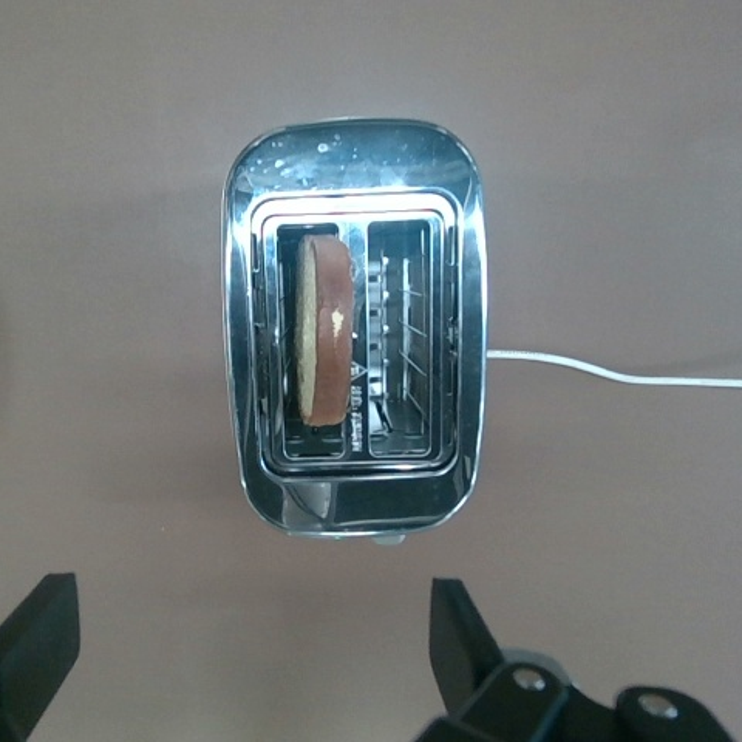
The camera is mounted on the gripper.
What do the fingertips have to move, sideways, up/down and forward/back, to reach the toaster near (422, 170)? Answer in a sentence. Answer: Head 8.1 cm to the right, 15.2 cm up and 18.9 cm forward.
